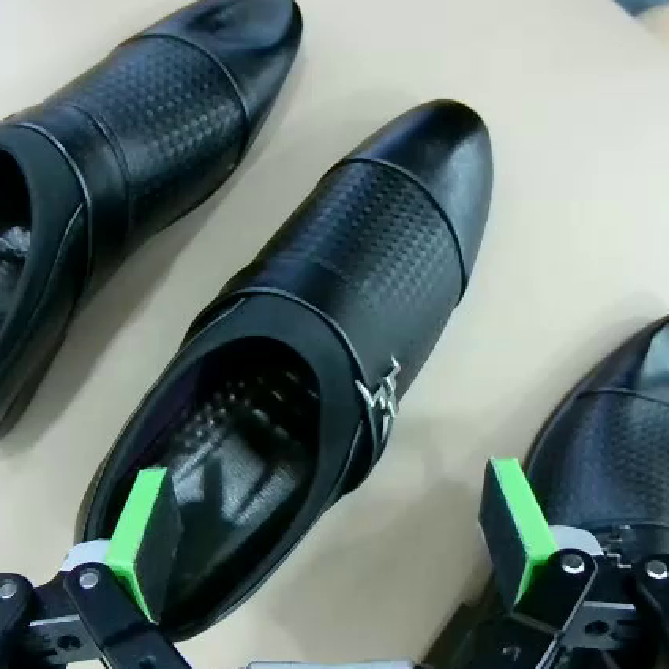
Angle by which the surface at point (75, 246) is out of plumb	17 degrees
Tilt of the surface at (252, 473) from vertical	89 degrees
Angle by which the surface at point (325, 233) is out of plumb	48 degrees
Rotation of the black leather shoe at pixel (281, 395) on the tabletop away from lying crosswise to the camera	54 degrees
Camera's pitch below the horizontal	79 degrees
